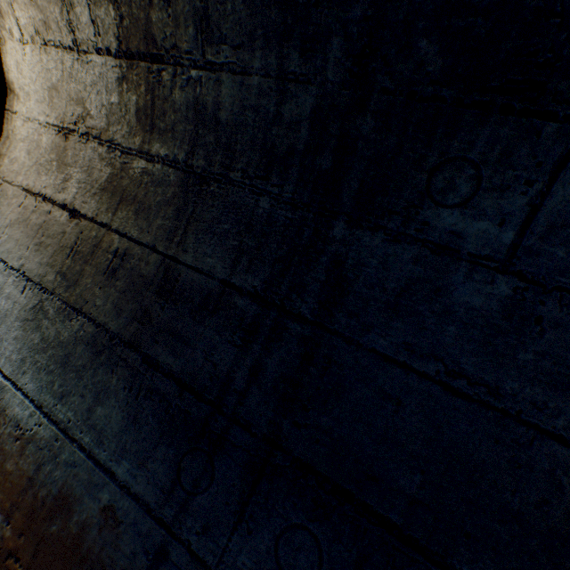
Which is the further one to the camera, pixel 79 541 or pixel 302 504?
pixel 79 541

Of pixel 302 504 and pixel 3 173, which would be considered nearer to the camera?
pixel 302 504

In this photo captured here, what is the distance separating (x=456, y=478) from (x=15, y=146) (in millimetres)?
2255

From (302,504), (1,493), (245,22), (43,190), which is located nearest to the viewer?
(302,504)

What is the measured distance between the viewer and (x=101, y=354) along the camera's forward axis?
1.00 m

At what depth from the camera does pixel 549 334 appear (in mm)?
646

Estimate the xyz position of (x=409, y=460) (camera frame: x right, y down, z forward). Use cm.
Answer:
(30, 42, 68)

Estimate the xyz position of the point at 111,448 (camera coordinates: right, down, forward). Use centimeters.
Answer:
(-54, 50, 88)

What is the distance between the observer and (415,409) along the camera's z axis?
2.31ft

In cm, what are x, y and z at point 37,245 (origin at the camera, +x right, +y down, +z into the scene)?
(-108, -17, 125)

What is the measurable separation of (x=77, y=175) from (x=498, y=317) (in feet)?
5.38

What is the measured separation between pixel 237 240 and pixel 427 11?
72 centimetres

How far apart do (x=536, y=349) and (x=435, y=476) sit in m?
0.37

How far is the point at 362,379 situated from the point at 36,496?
108cm

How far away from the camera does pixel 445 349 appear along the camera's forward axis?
709 millimetres

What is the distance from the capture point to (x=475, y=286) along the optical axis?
0.70m

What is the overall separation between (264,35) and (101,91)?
0.80 meters

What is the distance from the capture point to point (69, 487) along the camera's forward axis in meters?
0.88

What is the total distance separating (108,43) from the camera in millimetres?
1060

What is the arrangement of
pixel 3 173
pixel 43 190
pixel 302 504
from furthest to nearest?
pixel 3 173, pixel 43 190, pixel 302 504

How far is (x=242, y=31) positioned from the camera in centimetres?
80

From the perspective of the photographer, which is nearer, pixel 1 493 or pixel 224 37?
pixel 224 37

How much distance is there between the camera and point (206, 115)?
0.96 metres
